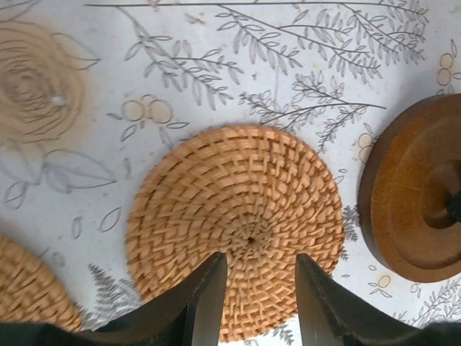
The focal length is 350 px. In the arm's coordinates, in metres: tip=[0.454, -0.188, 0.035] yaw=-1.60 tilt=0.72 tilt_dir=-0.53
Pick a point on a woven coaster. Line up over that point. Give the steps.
Woven coaster: at (246, 193)
Spot straight below the gripper: (245, 246)
Gap right in the image ≈ 0.001 m
Gap up in the image ≈ 0.025 m
Image right, in the arm's axes = (cos(yaw), sin(yaw)) = (cos(-1.60), sin(-1.60)) = (-0.029, -1.000)
Image up, in the arm's axes = (-sin(yaw), cos(yaw)) = (1.000, -0.029)
Move = gap right × image right + gap up × image up = 0.001 × (-0.029, -1.000) + 0.025 × (1.000, -0.029) = (0.025, -0.002) m
Target = tip + move = (0.454, -0.188) + (0.025, -0.002) = (0.479, -0.190) m
Length of the move = √(0.025² + (-0.002)²) = 0.025 m
Lined up before the move (within 0.02 m)? 0.025 ≥ 0.02, so no
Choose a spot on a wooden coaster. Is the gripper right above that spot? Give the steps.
Wooden coaster: at (449, 144)
Spot straight below the gripper: (245, 246)
Gap right in the image ≈ 0.116 m
Gap up in the image ≈ 0.045 m
Image right, in the arm's axes = (cos(yaw), sin(yaw)) = (cos(-1.60), sin(-1.60)) = (-0.029, -1.000)
Image up, in the arm's axes = (-sin(yaw), cos(yaw)) = (1.000, -0.029)
Move = gap right × image right + gap up × image up = 0.116 × (-0.029, -1.000) + 0.045 × (1.000, -0.029) = (0.042, -0.117) m
Target = tip + move = (0.454, -0.188) + (0.042, -0.117) = (0.496, -0.305) m
Length of the move = √(0.042² + (-0.117)²) = 0.124 m
Lined up (within 0.02 m)? 0.124 ≥ 0.02, so no
